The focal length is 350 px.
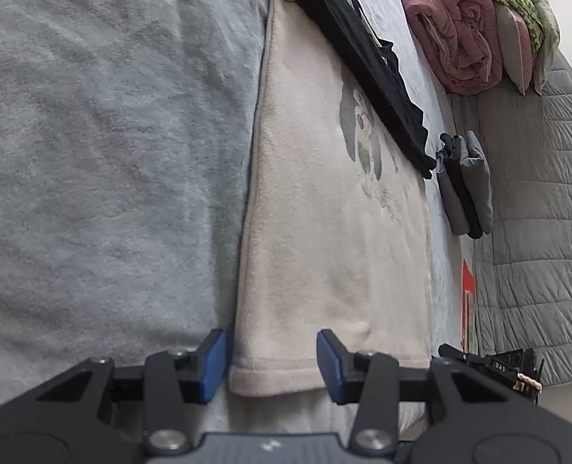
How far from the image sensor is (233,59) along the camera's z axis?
0.173 metres

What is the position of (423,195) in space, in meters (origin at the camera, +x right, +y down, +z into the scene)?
(0.204, -0.055, 0.492)

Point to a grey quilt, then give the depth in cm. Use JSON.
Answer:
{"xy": [557, 215], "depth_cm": 94.1}

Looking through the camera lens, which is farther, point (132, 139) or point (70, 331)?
point (132, 139)

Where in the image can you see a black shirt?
(359, 45)

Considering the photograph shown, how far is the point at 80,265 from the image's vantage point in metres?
0.099

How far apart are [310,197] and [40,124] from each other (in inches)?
6.26

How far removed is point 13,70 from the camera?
0.263 ft

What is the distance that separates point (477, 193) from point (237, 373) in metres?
0.711

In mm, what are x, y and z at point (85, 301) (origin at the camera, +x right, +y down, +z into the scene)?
(-64, 22, 98)

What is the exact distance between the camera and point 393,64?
48.1 cm

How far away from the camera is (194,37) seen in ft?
0.498

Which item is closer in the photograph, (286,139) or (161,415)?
(161,415)

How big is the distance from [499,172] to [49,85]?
1.287m

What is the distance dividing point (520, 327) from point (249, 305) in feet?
3.536

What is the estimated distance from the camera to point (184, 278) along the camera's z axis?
13.6cm

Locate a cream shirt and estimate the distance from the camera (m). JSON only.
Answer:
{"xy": [322, 243], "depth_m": 0.222}

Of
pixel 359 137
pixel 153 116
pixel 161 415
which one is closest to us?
pixel 161 415

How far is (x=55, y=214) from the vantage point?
0.093 meters

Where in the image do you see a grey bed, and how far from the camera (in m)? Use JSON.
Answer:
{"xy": [63, 135], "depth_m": 0.097}

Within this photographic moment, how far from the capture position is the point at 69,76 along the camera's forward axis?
0.099 metres
